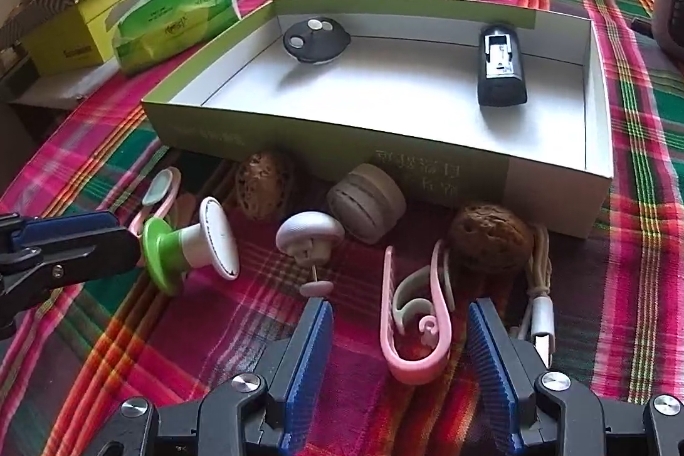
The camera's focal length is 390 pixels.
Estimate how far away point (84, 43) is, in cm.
33.9
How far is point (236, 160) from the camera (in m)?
0.192
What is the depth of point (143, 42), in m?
0.283
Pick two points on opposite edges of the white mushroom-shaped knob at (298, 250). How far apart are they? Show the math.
Physical span ≈ 2.0 cm
Endpoints: (277, 246), (329, 258)
Span in pixels = sqrt((329 - 277)^2 + (258 - 246)^2) = 53 px
